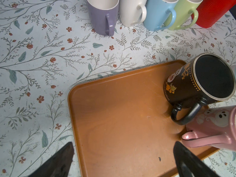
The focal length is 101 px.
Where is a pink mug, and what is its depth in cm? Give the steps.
Pixel: (228, 129)
Endpoints: (223, 148), (229, 106)
Size in the image = √((229 − 223)² + (148 − 106)²) = 42 px
Actual size ≈ 8.2 cm
Depth = focal length × actual size ÷ size in the image = 101 × 8.2 ÷ 42 = 19.7 cm
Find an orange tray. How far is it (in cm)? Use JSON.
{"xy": [119, 116], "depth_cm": 26.7}
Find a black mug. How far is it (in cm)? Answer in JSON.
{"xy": [197, 87], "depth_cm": 20.0}
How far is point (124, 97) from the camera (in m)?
0.28
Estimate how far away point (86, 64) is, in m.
0.30
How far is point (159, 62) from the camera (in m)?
0.34
